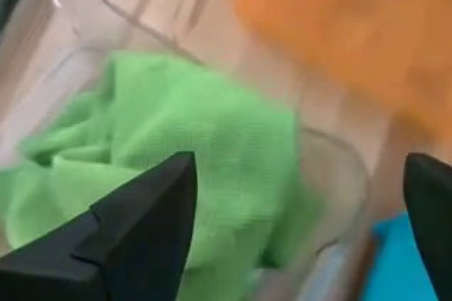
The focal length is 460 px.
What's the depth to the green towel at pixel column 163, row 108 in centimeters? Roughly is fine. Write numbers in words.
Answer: twenty-five centimetres
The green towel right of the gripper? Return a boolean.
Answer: false
